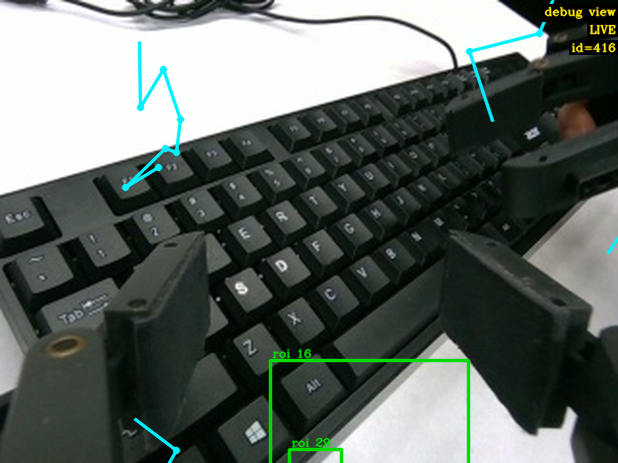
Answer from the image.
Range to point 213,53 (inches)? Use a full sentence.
From the viewpoint of this photo, point 213,53 is 10.4 in away.
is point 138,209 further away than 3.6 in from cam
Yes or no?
yes
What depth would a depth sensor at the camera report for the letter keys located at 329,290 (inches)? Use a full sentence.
The letter keys located at 329,290 appears at a camera distance of 6.2 in.
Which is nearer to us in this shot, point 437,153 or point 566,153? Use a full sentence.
Depth-wise, of point 437,153 and point 566,153, the nearer is point 566,153.
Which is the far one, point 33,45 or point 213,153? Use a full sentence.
Ranking point 33,45 and point 213,153 by depth, the farther comes out as point 33,45.
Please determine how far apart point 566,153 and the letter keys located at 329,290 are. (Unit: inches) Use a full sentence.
The distance of point 566,153 from the letter keys located at 329,290 is about 3.6 in.
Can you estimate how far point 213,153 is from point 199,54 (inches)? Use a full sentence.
Going straight from point 199,54 to point 213,153 covers 4.5 in.
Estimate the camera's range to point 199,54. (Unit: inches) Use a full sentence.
Point 199,54 appears at a camera distance of 10.2 in.
